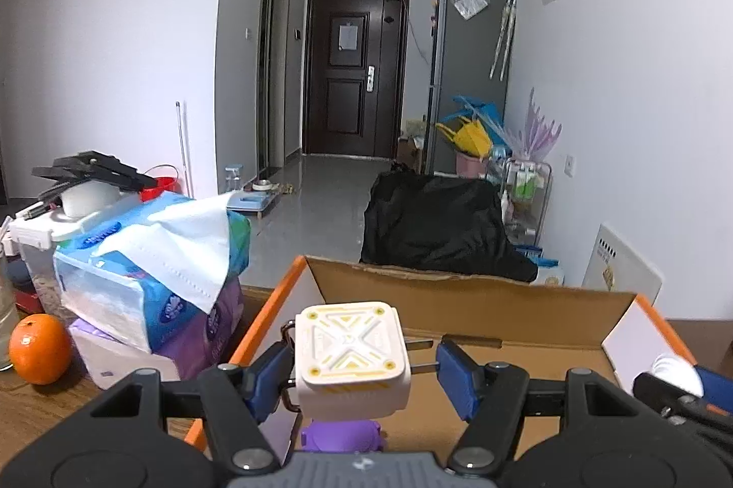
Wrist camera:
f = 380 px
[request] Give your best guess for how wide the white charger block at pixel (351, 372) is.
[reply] 0.040 m.
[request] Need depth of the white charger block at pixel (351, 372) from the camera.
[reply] 0.125 m.
